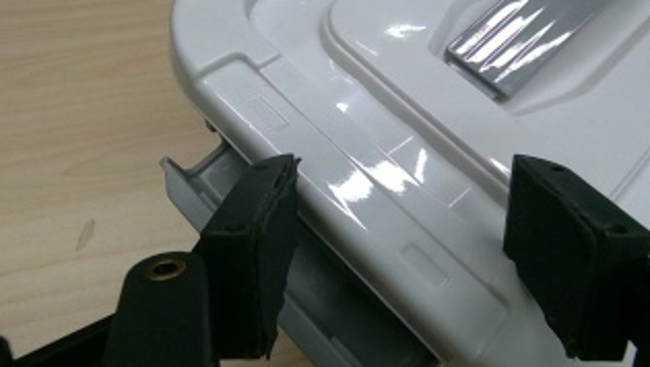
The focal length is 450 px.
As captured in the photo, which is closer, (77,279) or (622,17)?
(622,17)

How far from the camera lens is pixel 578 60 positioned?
5.58 inches

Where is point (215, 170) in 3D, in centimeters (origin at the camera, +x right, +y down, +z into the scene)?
(-3.0, -0.4, 12.7)

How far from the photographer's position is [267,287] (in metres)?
0.077

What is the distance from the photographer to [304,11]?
0.150 m

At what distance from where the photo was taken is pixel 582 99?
0.434 feet

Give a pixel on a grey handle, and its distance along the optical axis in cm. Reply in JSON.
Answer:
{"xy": [549, 15], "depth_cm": 14.6}

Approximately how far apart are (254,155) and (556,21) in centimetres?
11.3

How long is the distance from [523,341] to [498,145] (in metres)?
0.050

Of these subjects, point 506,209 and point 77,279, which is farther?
point 77,279

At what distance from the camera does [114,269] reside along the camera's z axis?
8.89 inches

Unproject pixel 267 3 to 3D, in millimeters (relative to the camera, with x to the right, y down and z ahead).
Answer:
(-19, -61, 150)

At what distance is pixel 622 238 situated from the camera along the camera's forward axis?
0.063m

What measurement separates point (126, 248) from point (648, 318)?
0.731 ft

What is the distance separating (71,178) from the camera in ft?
0.813

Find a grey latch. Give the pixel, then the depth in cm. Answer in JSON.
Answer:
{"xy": [341, 324], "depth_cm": 10.1}

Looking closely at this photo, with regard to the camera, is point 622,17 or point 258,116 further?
point 622,17

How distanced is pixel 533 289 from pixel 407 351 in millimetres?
31

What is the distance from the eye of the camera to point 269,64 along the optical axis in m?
0.121
